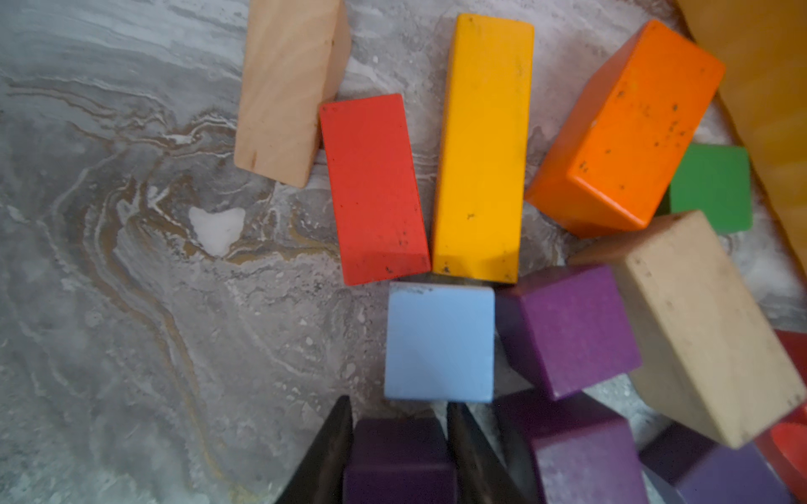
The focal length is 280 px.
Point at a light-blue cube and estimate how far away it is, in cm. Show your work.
Location: (438, 343)
Edge pixels: (386, 339), (494, 343)
Apparent size = √((494 − 386)² + (343 − 339)²) = 108 px
True size ≈ 3.0 cm
Depth = focal length × true size ÷ apparent size = 280 × 3.0 ÷ 108 = 7.8 cm
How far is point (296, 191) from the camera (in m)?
0.111
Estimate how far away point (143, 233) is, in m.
0.107
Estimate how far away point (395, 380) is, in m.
0.078
